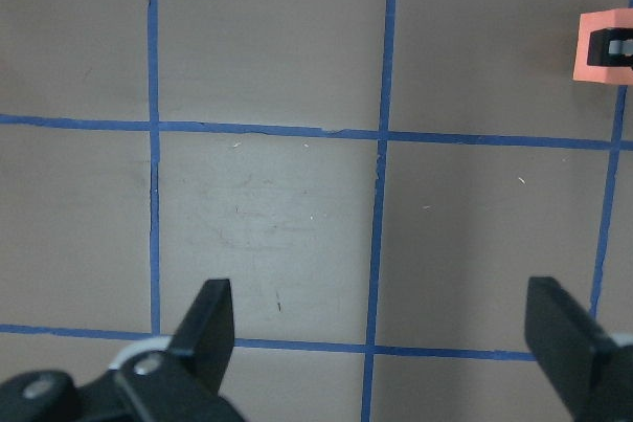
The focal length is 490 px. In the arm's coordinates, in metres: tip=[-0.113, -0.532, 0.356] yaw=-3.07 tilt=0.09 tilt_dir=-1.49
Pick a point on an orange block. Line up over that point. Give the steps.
Orange block: pixel (619, 18)
Going straight down, the gripper lands at: (363, 165)
Error right in the image ≈ 0.211 m
Error up in the image ≈ 0.129 m
Image right, in the arm's axes = (cos(yaw), sin(yaw)) = (cos(-3.07), sin(-3.07)) = (-0.997, -0.072)
Image up, in the arm's axes = (-sin(yaw), cos(yaw)) = (0.072, -0.997)
Move = error right * image right + error up * image up = 0.211 * (-0.997, -0.072) + 0.129 * (0.072, -0.997) = (-0.201, -0.144) m
New position = tip + move = (-0.113, -0.532) + (-0.201, -0.144) = (-0.314, -0.676) m
Length of the move = sqrt((-0.201)^2 + (-0.144)^2) = 0.247 m
Lined up before the move (within 0.02 m)? 0.247 >= 0.02, so no
